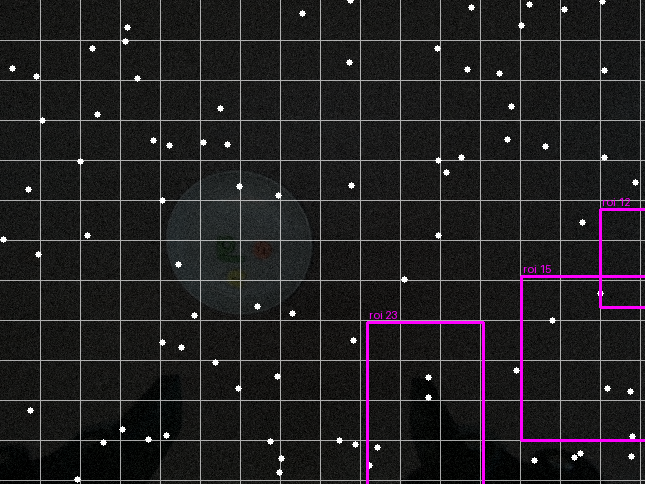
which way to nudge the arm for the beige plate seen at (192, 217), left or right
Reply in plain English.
To center on the beige plate seen at (192, 217), the arm must translate left.

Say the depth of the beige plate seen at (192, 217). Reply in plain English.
Seen from the camera, the beige plate seen at (192, 217) lies at a depth of 54.2 cm.

